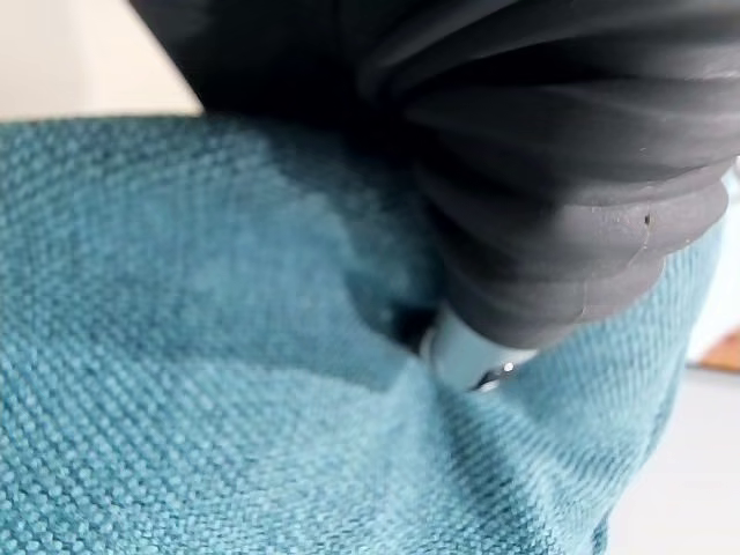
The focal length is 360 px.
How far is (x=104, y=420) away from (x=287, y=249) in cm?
5.1

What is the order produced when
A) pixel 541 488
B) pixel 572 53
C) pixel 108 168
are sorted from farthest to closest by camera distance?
pixel 541 488 → pixel 108 168 → pixel 572 53

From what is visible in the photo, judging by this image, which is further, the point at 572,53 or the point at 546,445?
the point at 546,445

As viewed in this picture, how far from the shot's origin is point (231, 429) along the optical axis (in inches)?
3.15

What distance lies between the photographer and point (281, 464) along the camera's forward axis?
83 millimetres

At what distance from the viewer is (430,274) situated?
0.084 meters

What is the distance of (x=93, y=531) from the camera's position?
6.9cm

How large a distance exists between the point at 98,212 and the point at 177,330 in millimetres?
28

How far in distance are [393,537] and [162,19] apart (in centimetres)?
12.6

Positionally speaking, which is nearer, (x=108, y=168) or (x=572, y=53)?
(x=572, y=53)

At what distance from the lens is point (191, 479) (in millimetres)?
77

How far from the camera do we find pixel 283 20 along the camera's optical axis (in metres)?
0.067

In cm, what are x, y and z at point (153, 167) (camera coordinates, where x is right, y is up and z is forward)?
(-4.5, 2.6, 7.2)

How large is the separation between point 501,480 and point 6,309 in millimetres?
117

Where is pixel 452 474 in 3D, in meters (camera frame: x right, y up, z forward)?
(0.020, -0.048, 0.099)

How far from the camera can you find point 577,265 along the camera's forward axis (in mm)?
61

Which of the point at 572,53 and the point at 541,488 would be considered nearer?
the point at 572,53

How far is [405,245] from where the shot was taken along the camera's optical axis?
83mm

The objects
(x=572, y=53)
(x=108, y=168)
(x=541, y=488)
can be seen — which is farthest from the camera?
(x=541, y=488)

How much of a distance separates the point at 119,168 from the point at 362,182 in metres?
0.048

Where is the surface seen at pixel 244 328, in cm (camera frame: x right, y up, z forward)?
(-3.0, -0.7, 8.3)

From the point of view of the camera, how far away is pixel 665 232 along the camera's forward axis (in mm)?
61

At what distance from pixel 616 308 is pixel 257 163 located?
0.248 ft
